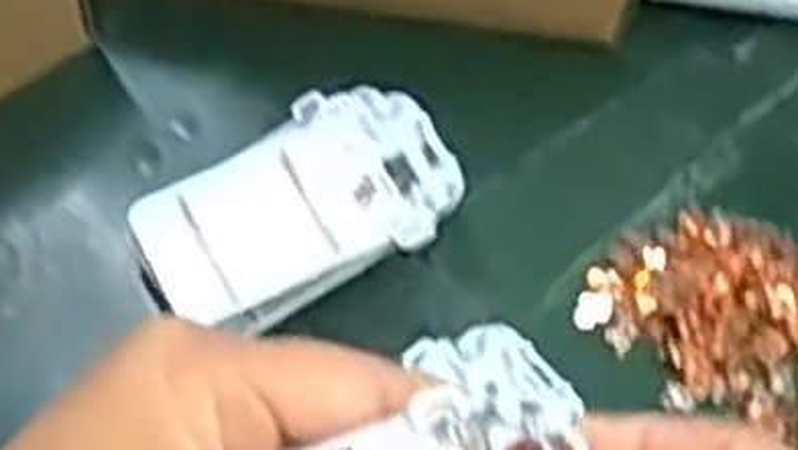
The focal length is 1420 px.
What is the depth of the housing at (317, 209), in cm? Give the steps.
Edge pixels: (150, 290), (442, 137)
Real span ~ 10.3 cm
Span in pixels = sqrt((442 - 150)**2 + (290 - 137)**2) = 330 px
Distance from the camera = focal length * real span / span in pixels = 1420 * 10.3 / 330 = 44.3 cm
